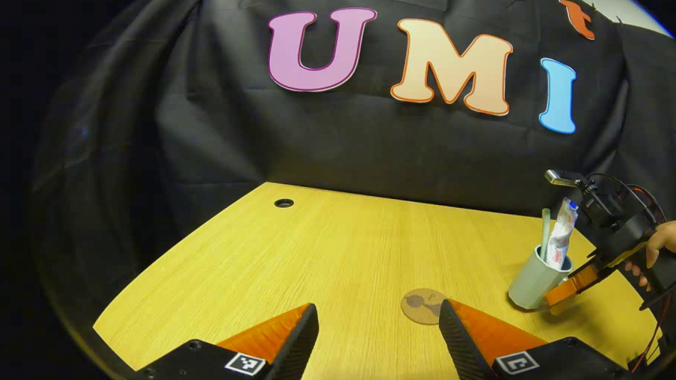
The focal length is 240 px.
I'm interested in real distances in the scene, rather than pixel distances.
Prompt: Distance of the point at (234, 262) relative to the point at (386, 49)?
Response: Approximately 65.9 cm.

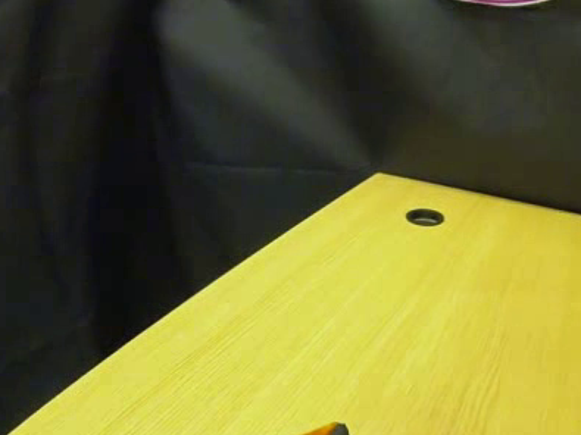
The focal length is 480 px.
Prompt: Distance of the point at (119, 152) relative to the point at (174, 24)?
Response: Approximately 27.5 cm.

